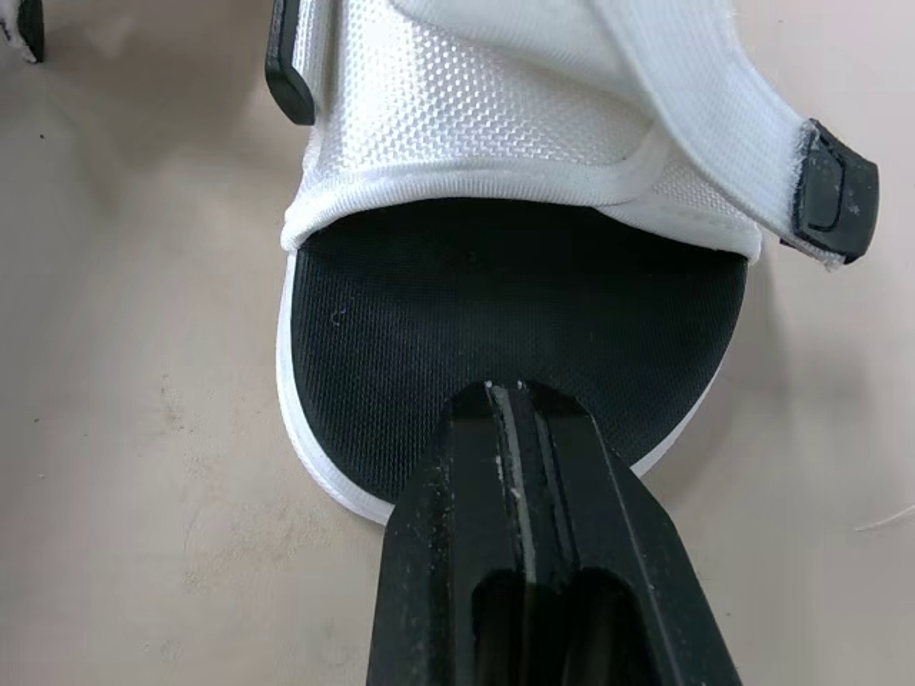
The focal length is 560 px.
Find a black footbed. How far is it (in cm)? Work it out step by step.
Location: (426, 299)
Edges: (295, 369), (741, 299)
Span in the image = √((741 - 295)² + (369 - 299)²) = 451 px
Actual span ≈ 9.0 cm
Distance from the camera = focal length · actual span / span in the image = 560 · 9.0 / 451 = 11.2 cm
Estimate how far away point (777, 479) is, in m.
0.113
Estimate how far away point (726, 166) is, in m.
0.081
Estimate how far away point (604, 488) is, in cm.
6.3
